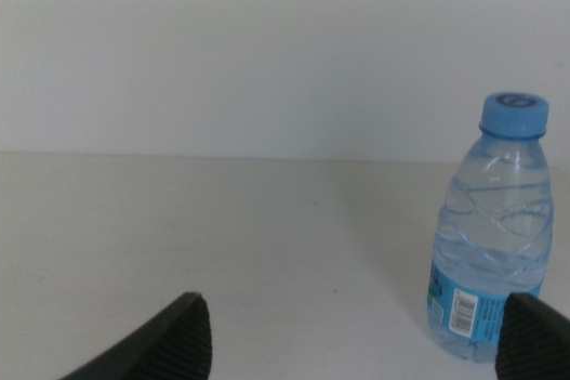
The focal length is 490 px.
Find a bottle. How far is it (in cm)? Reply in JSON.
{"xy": [493, 249], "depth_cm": 26.3}
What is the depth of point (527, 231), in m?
0.258
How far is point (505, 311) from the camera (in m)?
0.113
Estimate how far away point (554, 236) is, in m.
0.429
